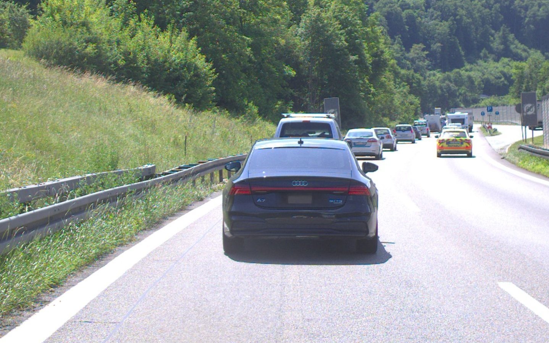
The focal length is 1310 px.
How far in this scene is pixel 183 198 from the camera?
22.7m

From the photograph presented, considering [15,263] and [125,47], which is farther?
[125,47]

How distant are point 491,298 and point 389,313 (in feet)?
5.14

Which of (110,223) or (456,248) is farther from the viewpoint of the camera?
(456,248)

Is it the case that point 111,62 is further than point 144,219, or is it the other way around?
point 111,62

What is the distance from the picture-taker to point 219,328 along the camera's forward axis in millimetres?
10033

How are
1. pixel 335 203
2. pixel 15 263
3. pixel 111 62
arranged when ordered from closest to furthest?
pixel 15 263, pixel 335 203, pixel 111 62

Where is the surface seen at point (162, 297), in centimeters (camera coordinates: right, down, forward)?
(-102, 113, 1188)

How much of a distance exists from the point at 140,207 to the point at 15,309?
9308 millimetres

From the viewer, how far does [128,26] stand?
7732cm

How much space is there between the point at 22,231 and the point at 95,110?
31475 millimetres

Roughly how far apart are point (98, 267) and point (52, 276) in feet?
9.06

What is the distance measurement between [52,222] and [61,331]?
4.34 m

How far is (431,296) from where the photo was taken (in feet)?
39.5

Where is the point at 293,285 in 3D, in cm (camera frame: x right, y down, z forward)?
(19, 110, 1280)

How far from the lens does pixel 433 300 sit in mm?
11786

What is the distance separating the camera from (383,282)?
43.3 ft

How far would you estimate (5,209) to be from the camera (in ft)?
39.9

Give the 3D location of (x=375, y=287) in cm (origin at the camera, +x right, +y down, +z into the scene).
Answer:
(100, 113, 1285)

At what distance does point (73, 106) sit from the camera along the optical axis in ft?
141

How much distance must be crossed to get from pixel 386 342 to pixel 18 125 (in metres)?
26.3

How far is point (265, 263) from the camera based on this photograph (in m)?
14.9

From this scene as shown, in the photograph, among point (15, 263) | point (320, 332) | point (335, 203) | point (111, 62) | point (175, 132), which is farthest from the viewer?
point (111, 62)
